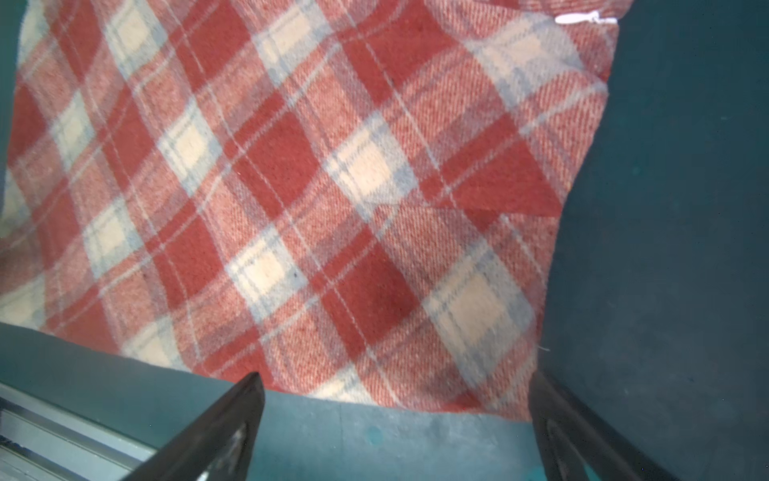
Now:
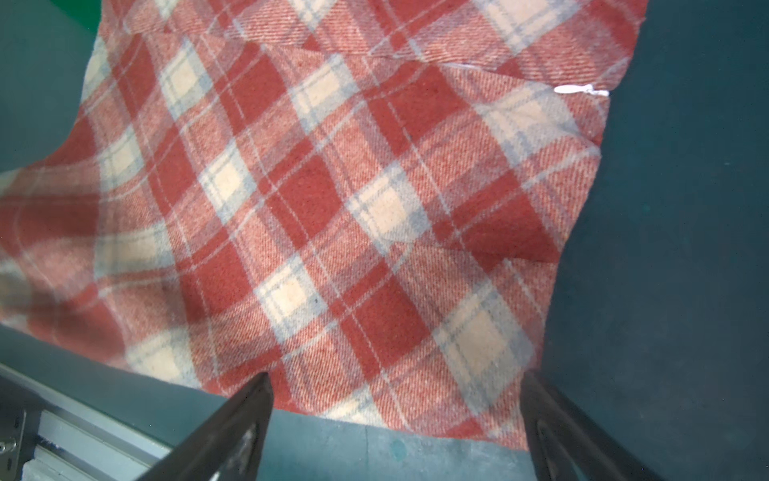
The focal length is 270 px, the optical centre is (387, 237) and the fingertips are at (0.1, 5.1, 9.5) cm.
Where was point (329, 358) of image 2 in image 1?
[309, 337]
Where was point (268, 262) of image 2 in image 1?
[239, 236]
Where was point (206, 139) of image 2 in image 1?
[163, 100]
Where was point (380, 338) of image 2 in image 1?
[364, 312]
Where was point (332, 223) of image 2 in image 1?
[309, 188]
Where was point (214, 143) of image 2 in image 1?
[173, 104]
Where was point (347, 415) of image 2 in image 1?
[334, 395]
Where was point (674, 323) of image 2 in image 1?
[662, 294]
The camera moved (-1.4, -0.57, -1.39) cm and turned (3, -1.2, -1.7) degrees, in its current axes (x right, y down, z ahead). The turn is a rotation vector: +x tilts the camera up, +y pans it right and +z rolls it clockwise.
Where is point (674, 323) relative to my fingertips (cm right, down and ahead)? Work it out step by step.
Match in image 1: (662, 294)
Lens distortion: small
Without the rotation = (662, 294) rotated by (-3, 1.2, 1.7) degrees = (676, 319)
Disparity in y = 319 - 323 = -4 px, too small to triangulate
Depth by eye ≈ 13.3 cm
Right of the camera ≈ 14.2 cm
Down from the camera ≈ 4.0 cm
Offset = (right, down, depth) - fingertips = (14.2, 4.0, 13.3) - (0.1, 5.1, 9.5) = (14.1, -1.1, 3.8) cm
If I closed now, would that point be between the fingertips? no
